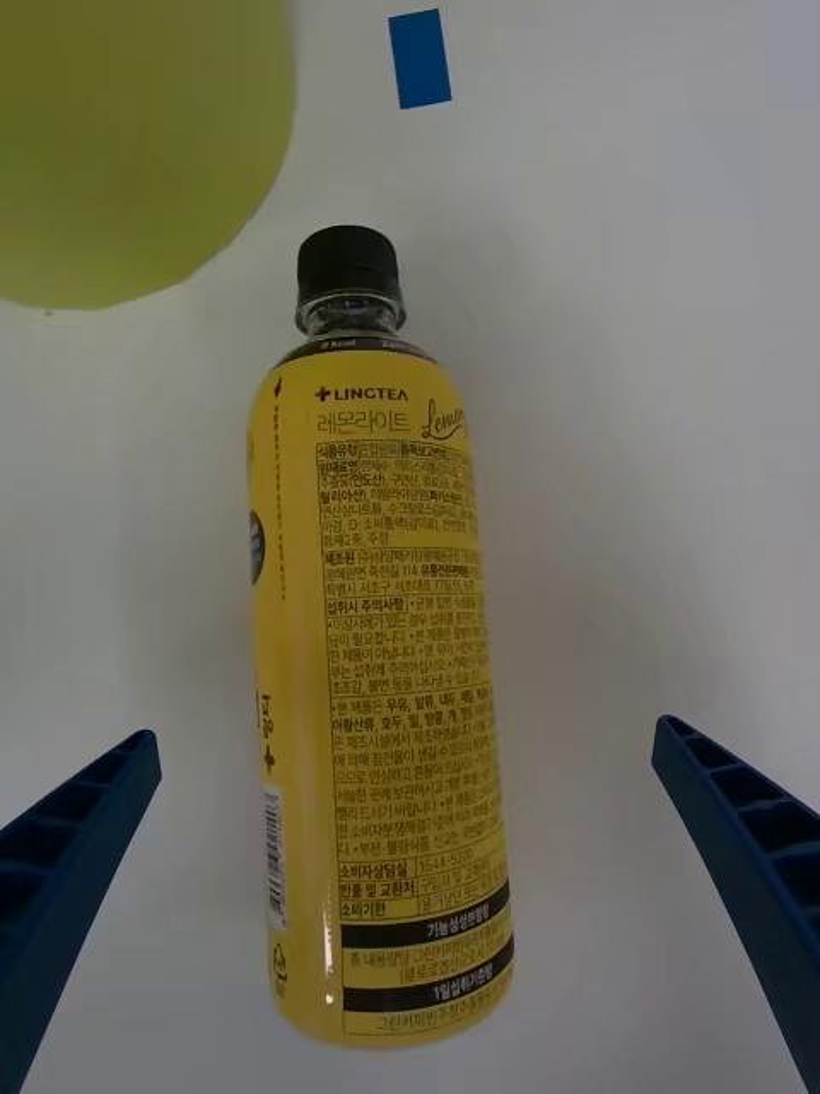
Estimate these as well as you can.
The light green bin is at a depth of 17cm.
The distance separating the bottle near (385, 684) and the light green bin near (120, 139) is roughly 16cm.
The span of the bottle along its longest direction is 20cm.
Along the camera's viewing axis, the bottle is 15cm out.
The estimated width of the bottle is 6cm.
